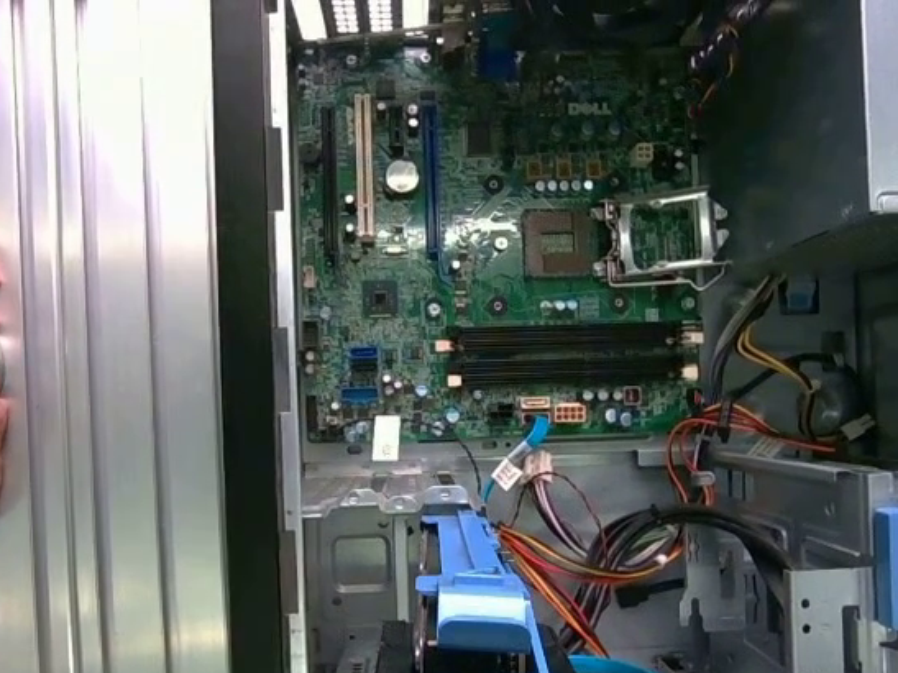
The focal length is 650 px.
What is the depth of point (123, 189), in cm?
41.5
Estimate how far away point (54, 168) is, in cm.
41.4
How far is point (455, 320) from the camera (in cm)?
40.2
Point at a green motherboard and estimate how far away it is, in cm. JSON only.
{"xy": [463, 314], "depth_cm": 40.2}
